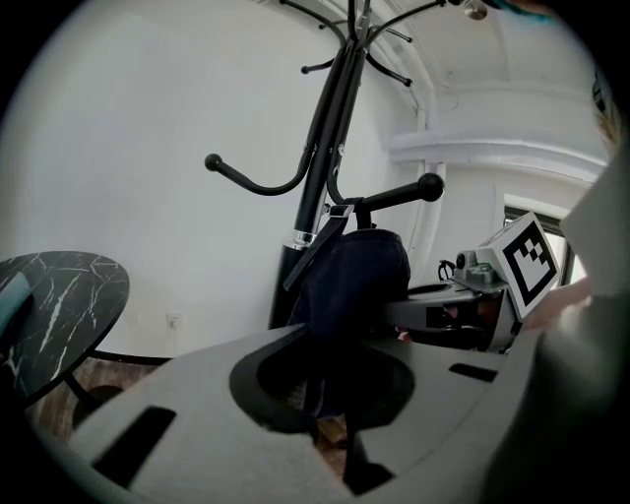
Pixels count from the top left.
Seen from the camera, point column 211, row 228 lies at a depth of 61.8 cm.
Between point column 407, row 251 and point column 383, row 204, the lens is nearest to point column 383, row 204.
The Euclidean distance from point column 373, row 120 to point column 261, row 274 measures 161.8 cm.
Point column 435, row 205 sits 111.1 cm from the camera.
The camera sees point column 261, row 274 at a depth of 82.3 cm.
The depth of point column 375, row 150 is 118.1 cm.
